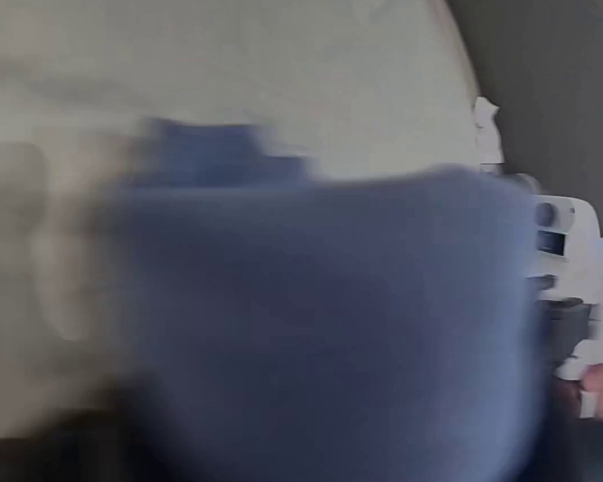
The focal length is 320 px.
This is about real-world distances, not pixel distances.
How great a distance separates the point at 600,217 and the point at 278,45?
0.86m

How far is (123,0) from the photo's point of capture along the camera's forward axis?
74 millimetres

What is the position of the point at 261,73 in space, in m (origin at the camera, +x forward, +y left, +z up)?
(0.119, 0.018, 0.067)

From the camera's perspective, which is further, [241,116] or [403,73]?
[403,73]

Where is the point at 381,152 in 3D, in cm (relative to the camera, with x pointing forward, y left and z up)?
(19.1, -4.9, 5.5)

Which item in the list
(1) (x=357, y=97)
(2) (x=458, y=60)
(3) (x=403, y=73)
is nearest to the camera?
(1) (x=357, y=97)

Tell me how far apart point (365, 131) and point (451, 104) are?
29.2 centimetres

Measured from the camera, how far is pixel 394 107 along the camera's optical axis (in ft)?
0.72

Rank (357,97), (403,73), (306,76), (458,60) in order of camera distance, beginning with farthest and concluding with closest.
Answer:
(458,60)
(403,73)
(357,97)
(306,76)

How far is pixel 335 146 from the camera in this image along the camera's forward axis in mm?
152

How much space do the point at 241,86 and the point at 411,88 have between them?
208mm

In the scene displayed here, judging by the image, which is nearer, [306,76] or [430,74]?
[306,76]

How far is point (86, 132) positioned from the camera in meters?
0.07

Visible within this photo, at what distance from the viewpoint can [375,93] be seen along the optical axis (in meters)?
0.20

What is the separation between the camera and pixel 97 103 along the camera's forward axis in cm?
7.1

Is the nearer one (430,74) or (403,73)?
(403,73)

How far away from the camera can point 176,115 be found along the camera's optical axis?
0.297 ft

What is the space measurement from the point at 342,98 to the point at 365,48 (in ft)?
0.23

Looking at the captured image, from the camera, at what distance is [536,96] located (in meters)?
0.61

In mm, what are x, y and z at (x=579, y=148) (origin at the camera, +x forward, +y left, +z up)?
(565, -677, 216)

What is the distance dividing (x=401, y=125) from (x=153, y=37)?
18.9 centimetres

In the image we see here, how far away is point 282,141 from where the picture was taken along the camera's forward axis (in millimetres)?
125

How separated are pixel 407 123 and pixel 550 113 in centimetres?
68.4
